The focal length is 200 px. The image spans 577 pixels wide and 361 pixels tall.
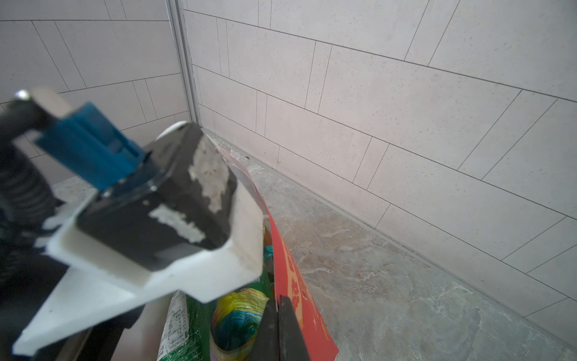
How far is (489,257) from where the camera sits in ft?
1.313

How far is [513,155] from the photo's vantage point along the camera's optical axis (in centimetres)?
31.4

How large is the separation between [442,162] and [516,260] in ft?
0.713

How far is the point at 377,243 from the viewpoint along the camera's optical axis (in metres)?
0.481

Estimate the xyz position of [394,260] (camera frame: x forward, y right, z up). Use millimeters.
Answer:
(452, 261, -139)

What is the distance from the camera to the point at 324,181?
57.2 cm

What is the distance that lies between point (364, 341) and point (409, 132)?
14.23 inches

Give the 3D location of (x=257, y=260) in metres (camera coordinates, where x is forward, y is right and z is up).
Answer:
(0.072, -0.007, -0.022)

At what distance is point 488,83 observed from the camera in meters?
0.296

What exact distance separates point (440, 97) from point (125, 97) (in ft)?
2.591

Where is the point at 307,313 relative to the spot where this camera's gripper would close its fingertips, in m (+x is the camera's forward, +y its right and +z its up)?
(0.024, 0.018, -0.015)

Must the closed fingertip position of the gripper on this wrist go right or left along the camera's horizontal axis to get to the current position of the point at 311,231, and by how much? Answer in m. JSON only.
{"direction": "right", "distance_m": 0.081}

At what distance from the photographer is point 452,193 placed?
1.281 feet

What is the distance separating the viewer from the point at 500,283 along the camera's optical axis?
409mm

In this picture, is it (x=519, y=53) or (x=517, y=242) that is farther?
(x=517, y=242)

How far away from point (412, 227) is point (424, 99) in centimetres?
26.5

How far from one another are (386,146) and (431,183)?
0.112m

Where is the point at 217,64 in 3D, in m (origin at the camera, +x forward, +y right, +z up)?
(0.615, -0.187, 0.370)

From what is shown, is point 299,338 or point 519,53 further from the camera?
point 519,53

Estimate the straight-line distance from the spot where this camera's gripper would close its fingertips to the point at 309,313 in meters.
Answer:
0.038

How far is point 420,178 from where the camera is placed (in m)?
0.414

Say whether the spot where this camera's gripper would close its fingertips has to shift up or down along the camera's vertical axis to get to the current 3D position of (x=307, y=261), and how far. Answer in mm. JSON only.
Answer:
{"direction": "down", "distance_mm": 84}

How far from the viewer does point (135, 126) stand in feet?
2.188

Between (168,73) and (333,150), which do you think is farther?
(168,73)

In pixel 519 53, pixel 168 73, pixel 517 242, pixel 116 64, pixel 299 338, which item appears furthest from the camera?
pixel 168 73

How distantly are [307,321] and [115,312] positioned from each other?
3.64 inches

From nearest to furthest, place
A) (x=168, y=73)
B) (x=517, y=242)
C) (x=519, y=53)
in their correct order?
(x=519, y=53) → (x=517, y=242) → (x=168, y=73)
